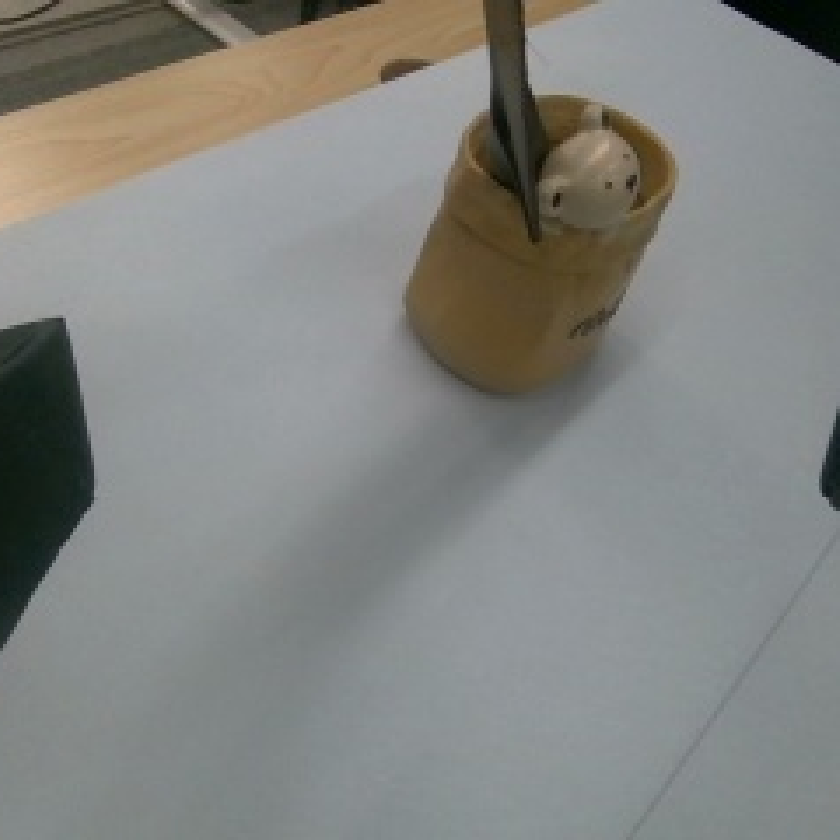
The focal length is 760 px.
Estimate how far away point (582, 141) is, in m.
0.210
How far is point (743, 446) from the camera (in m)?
0.287
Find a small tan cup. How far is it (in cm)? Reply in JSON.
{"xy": [509, 299], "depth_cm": 24.8}
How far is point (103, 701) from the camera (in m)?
0.197
